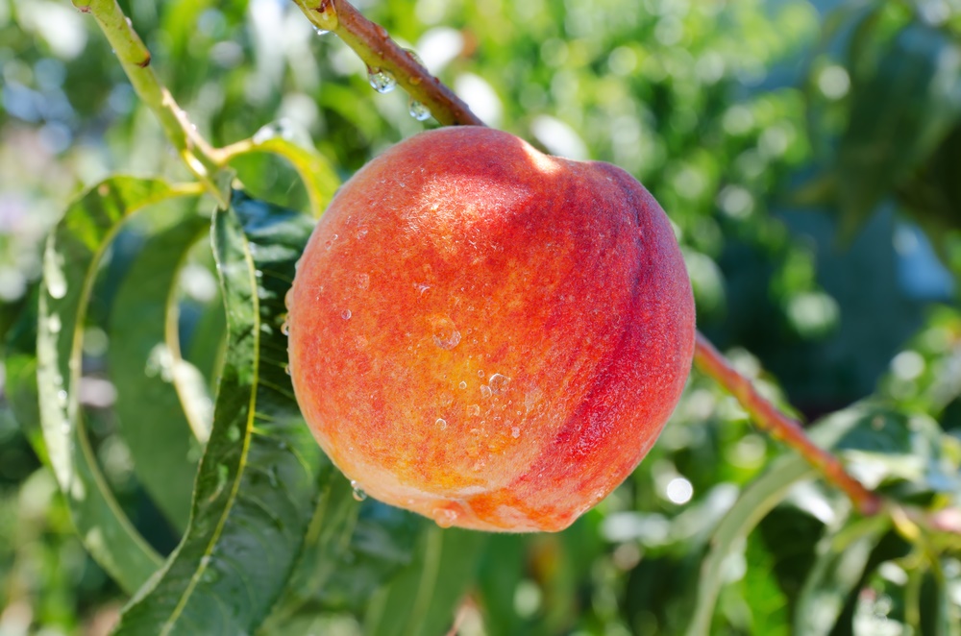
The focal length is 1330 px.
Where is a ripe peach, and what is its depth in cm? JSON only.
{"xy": [490, 329], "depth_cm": 21.1}
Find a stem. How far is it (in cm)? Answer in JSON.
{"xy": [782, 426], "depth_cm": 28.6}
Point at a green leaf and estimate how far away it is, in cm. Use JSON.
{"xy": [65, 370], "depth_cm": 27.4}
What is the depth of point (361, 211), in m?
0.223
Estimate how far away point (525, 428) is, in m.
0.213
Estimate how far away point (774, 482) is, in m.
0.322
